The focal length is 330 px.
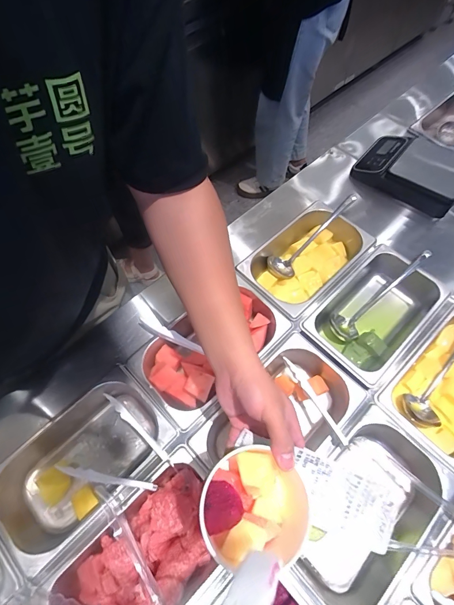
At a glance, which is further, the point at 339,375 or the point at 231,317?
the point at 339,375

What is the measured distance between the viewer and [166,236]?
0.38 m

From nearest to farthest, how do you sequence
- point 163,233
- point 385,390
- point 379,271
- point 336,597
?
point 163,233 → point 336,597 → point 385,390 → point 379,271

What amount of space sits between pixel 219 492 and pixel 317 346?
0.968 feet

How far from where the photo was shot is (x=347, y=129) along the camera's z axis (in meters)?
1.69

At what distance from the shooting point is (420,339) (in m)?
0.55

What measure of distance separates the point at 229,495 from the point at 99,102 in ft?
1.17

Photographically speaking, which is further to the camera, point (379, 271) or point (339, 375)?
point (379, 271)

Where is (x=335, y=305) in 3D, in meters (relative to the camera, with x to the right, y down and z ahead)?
(0.210, 0.006, 0.634)

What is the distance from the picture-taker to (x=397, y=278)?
0.62m

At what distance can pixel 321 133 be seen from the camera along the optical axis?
170.6 cm

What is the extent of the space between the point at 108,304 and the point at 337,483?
46.7 centimetres

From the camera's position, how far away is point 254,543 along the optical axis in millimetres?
316

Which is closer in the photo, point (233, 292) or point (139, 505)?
point (233, 292)

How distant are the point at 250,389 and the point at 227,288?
118mm

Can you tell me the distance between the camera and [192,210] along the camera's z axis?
0.37 metres

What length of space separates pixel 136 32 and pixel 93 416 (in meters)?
0.53

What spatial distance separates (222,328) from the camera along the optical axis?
0.38 meters

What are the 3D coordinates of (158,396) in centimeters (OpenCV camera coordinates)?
(-11.1, 15.2, 52.7)

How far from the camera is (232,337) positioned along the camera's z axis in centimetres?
37.9

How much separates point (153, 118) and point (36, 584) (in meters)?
0.56

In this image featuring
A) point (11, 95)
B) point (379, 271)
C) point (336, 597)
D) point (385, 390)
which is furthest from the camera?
point (379, 271)

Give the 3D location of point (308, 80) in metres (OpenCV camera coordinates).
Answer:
(0.263, -0.713, 1.054)
